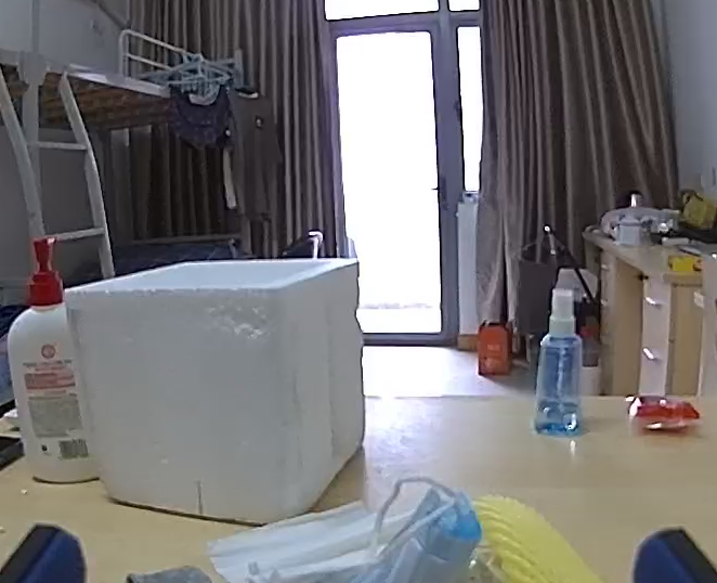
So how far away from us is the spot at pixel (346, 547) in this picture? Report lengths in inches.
14.4 in
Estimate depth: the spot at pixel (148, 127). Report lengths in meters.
4.133 m
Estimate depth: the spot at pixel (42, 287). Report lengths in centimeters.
48.0 cm
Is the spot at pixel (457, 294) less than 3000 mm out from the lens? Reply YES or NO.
NO
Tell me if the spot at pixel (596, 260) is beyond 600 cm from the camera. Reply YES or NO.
NO
